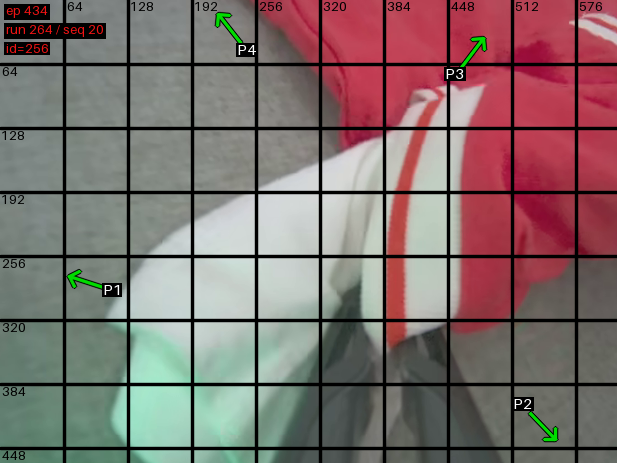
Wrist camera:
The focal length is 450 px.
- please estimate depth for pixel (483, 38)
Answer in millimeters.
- The distance between the camera and pixel (483, 38) comes out to 166 mm.
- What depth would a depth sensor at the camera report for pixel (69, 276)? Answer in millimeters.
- The distance from the camera to pixel (69, 276) is 101 mm.
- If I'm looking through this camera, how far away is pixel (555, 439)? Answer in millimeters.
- In this image, the depth of pixel (555, 439) is roughly 110 mm.
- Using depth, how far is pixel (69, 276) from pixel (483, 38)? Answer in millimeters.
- The actual distance between pixel (69, 276) and pixel (483, 38) is close to 158 mm.
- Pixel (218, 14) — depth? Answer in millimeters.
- The estimated depth of pixel (218, 14) from the camera is 143 mm.
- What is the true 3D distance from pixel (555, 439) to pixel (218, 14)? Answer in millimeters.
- The straight-line distance between pixel (555, 439) and pixel (218, 14) is 158 mm.
